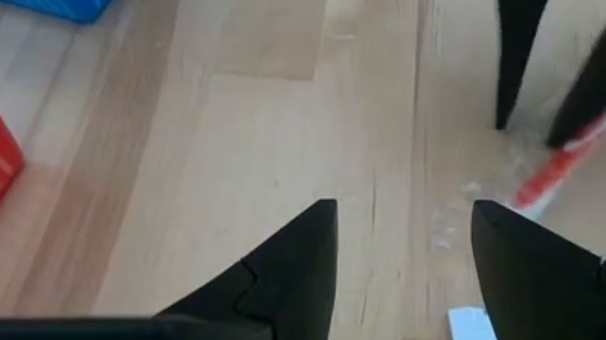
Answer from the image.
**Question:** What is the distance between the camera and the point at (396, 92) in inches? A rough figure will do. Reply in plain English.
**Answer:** The image puts the point at (396, 92) at a depth of 9 inches.

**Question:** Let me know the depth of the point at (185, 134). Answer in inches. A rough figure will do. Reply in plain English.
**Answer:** The point at (185, 134) sits 9 inches from the camera.

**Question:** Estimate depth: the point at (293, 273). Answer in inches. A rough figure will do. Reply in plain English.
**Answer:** Looking through the camera, the point at (293, 273) is about 3 inches away.

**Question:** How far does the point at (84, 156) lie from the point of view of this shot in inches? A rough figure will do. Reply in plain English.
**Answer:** In this image, the depth of the point at (84, 156) is roughly 8 inches.

